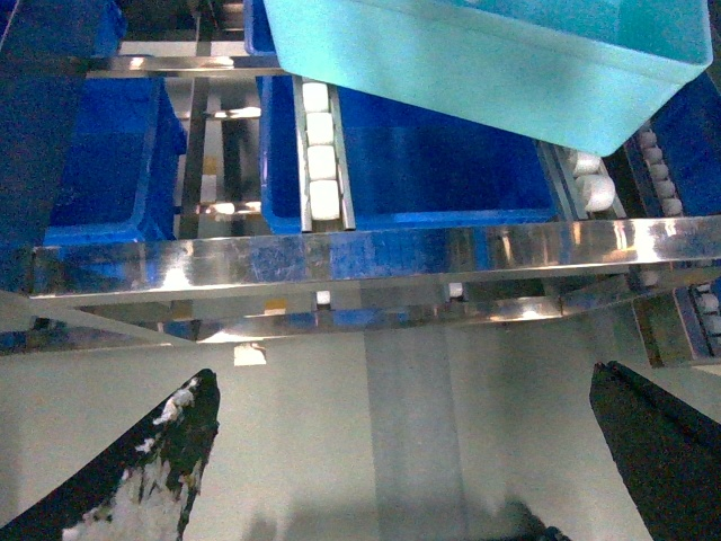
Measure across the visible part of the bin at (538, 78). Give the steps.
Physical size ≈ 29.2 cm
Opposite edges: (310, 78), (694, 78)
Apparent size = 694 - 310 = 384 px
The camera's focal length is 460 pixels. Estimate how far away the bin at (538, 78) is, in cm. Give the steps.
Depth = focal length * physical size / apparent size = 460 * 29.2 / 384 = 35.0 cm
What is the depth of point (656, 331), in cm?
79.1
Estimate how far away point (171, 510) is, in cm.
7.9
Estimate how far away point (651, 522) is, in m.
0.087
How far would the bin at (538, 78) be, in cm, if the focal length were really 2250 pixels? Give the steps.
Depth = focal length * physical size / apparent size = 2250 * 29.2 / 384 = 171.1 cm
